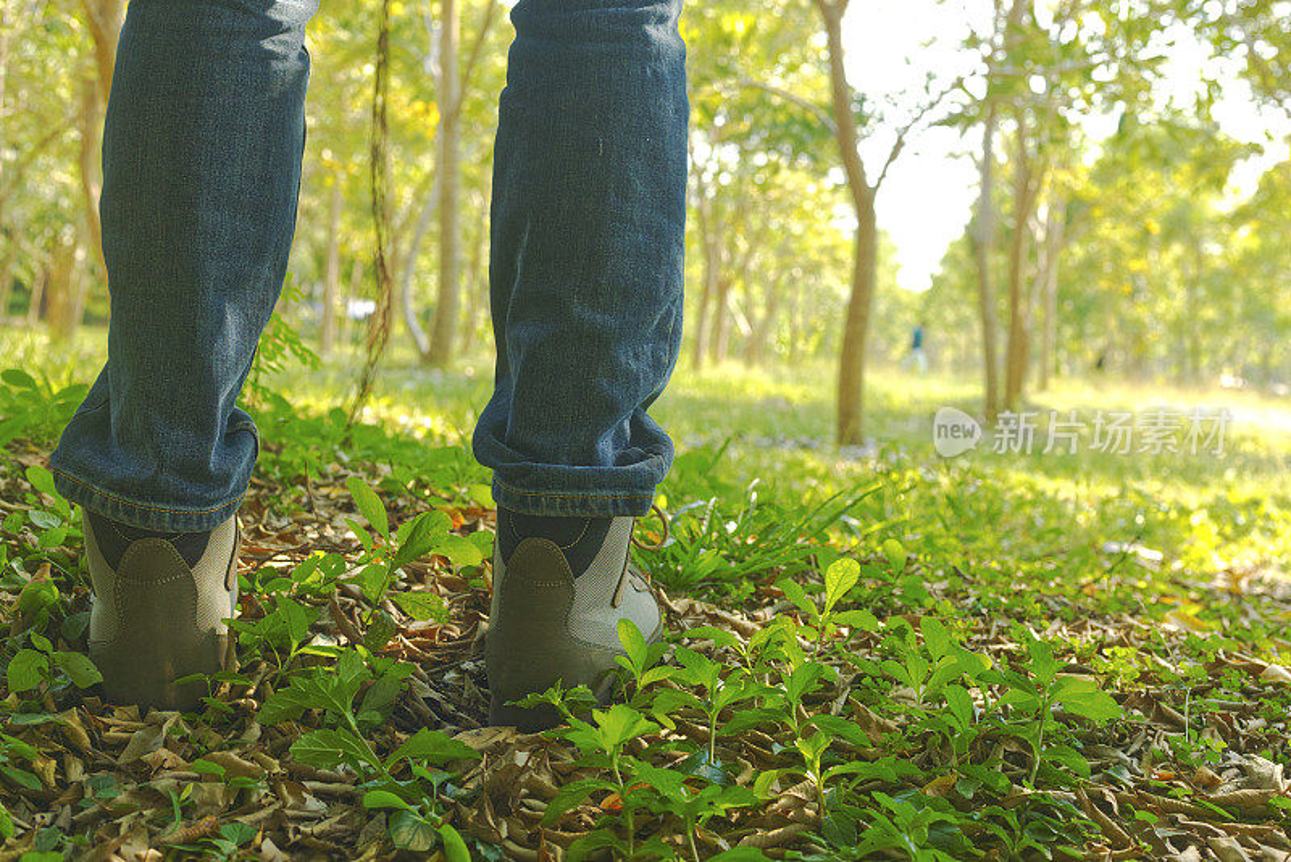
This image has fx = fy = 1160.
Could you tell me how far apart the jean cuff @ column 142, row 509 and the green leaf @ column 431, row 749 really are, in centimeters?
24.8 cm
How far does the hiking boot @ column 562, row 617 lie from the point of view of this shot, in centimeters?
83.4 cm
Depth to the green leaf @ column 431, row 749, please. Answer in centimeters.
75.4 cm
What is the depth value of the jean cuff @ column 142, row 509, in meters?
0.767 m
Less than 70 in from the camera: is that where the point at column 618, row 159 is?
yes
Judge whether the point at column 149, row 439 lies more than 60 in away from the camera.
no
